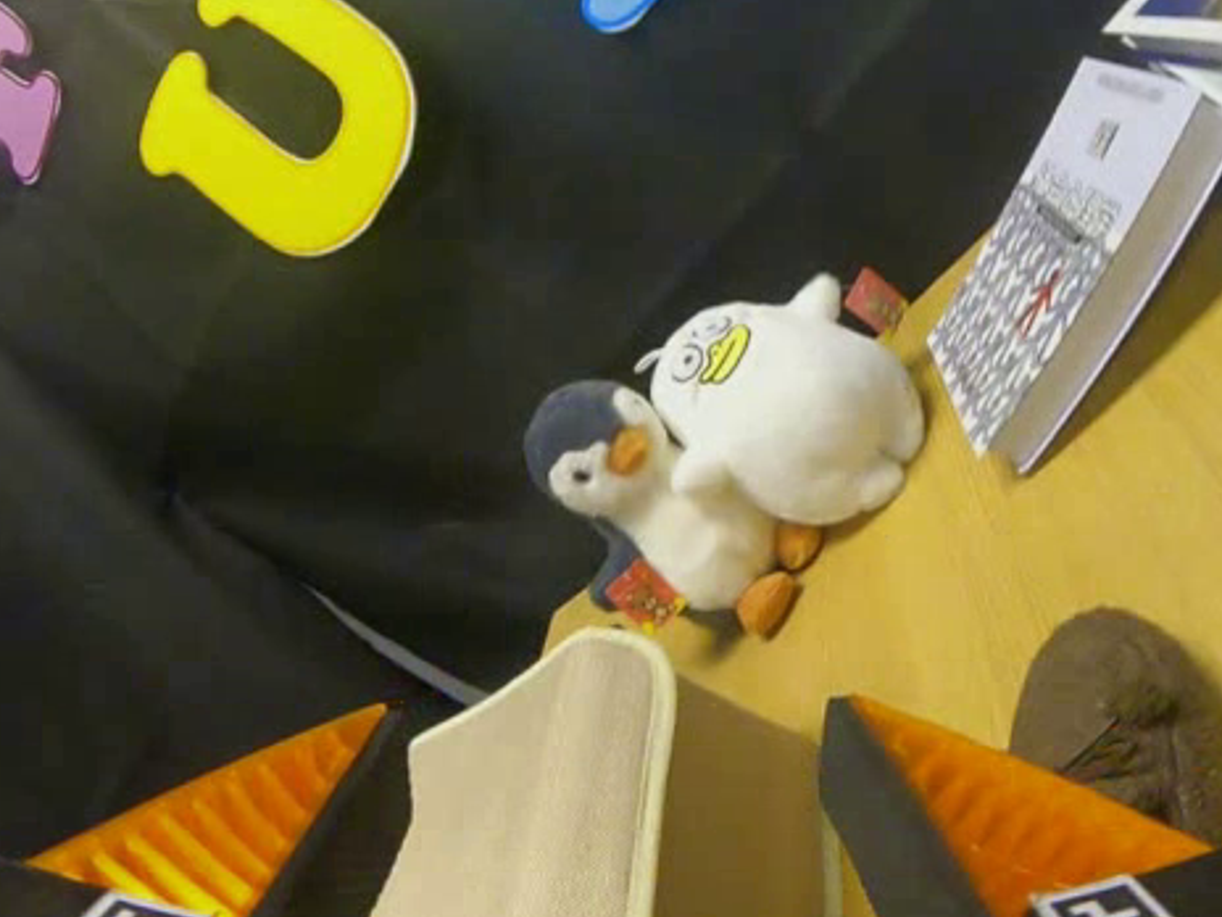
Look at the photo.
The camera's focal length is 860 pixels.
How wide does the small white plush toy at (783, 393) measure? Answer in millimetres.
162mm
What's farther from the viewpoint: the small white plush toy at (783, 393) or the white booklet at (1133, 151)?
the small white plush toy
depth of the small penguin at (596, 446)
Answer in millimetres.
I'd say 566mm.
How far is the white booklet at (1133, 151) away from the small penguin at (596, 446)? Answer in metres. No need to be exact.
My estimate is 0.39m.
